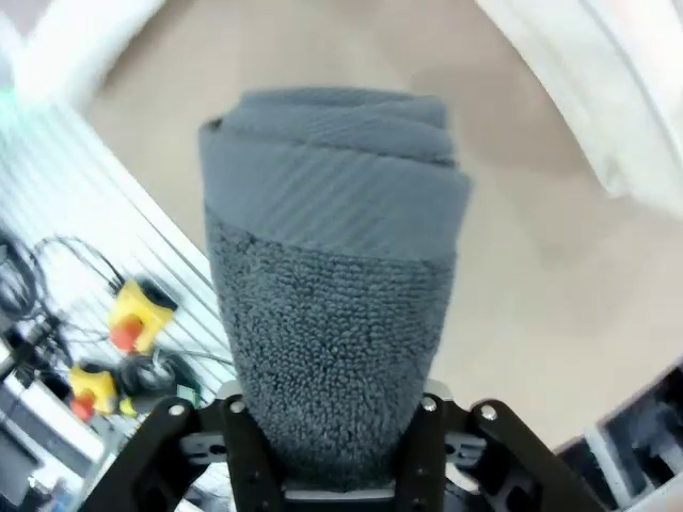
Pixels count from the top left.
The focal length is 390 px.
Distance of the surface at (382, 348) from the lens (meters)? 0.087 m.
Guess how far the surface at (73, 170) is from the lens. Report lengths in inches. 17.5 in.
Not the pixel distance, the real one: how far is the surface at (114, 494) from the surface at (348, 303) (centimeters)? 7.1 cm.
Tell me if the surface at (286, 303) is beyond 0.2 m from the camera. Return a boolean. False
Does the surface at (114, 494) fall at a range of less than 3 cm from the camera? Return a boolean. False
